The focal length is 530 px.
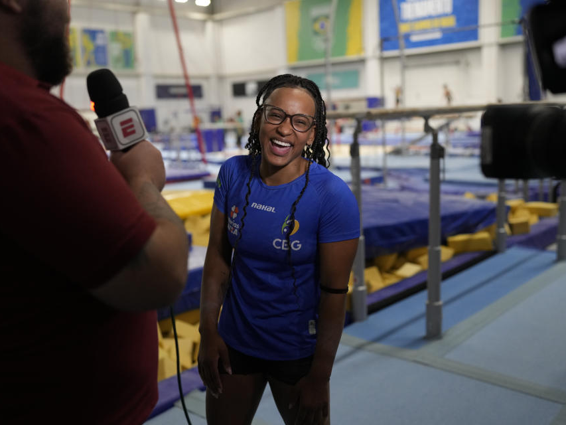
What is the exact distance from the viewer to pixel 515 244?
16.6 feet

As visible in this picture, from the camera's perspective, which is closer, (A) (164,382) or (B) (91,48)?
(A) (164,382)

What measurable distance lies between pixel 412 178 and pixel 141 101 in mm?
16001

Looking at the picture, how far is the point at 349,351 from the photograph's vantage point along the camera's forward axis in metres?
2.90

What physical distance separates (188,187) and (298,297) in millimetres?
7095

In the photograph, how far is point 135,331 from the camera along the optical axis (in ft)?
2.79

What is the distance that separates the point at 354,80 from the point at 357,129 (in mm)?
18247

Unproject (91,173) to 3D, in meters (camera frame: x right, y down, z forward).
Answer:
(-0.24, -0.05, 0.65)

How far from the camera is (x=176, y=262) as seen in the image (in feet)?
2.34

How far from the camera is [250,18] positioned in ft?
75.3

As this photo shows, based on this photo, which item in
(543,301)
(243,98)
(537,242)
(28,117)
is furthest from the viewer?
(243,98)

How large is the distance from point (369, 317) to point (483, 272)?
1.36 m

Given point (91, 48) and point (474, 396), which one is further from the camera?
point (91, 48)

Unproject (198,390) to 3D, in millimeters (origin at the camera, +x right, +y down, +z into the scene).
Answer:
(-395, 832, 2462)

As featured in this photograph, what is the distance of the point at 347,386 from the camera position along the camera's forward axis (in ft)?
8.20

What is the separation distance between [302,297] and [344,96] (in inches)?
793

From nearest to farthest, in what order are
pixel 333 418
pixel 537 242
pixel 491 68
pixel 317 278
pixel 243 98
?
1. pixel 317 278
2. pixel 333 418
3. pixel 537 242
4. pixel 491 68
5. pixel 243 98

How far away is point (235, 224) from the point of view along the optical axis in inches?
56.5

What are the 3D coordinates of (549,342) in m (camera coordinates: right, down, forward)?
(1.46, 0.71, 2.89)

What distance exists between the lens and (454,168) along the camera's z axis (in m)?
9.23

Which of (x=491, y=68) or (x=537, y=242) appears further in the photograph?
(x=491, y=68)

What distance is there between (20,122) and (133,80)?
2222cm

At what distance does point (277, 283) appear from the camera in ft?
4.58
